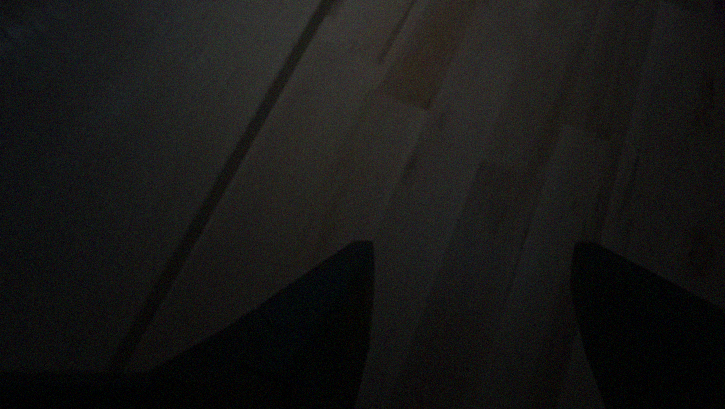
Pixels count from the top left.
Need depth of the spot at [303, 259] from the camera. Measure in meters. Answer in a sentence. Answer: I'd say 0.330 m.
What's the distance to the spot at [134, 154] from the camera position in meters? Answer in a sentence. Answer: I'd say 0.193 m.
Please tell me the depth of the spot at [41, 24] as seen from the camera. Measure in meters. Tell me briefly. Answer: Looks like 0.213 m.
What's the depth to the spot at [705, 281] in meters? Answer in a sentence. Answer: I'd say 0.321 m.
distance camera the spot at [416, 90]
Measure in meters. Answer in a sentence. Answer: The camera is 0.372 m from the spot at [416, 90].
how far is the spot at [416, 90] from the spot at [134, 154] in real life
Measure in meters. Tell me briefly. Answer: Close to 0.221 m.
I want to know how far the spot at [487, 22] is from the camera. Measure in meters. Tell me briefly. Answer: 0.394 m from the camera.
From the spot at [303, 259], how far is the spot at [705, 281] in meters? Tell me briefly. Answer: Roughly 0.249 m.
